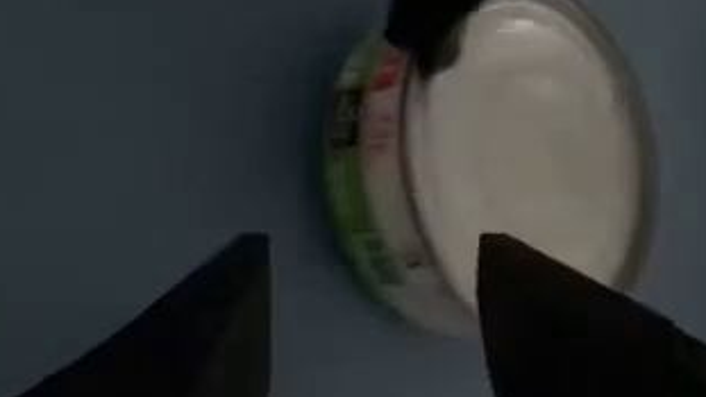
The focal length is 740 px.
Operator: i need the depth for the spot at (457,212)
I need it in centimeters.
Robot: Roughly 15.5cm.
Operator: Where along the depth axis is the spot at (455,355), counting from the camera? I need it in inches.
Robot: Approximately 7.6in.
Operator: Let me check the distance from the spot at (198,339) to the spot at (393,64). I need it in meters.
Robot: roughly 0.096m
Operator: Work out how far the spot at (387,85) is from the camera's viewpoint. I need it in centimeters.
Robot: 15.4cm, roughly.
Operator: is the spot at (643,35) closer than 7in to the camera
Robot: Nope
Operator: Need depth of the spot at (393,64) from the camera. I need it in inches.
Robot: Somewhere near 6.1in.
